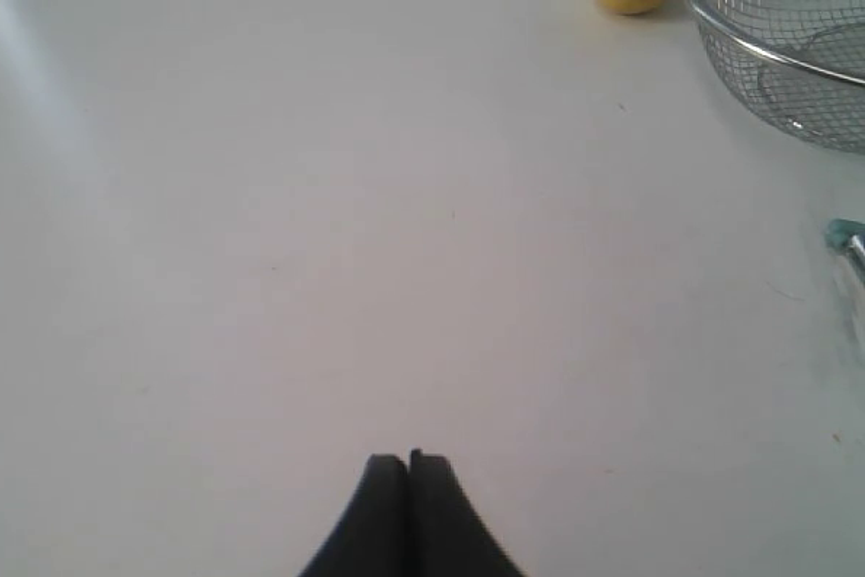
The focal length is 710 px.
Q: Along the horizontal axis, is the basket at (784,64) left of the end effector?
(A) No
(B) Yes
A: A
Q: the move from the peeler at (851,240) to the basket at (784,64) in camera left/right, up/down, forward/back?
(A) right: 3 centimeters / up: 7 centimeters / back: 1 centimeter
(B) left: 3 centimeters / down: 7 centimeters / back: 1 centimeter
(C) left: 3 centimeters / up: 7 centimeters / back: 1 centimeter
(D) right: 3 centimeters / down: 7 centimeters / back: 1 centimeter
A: C
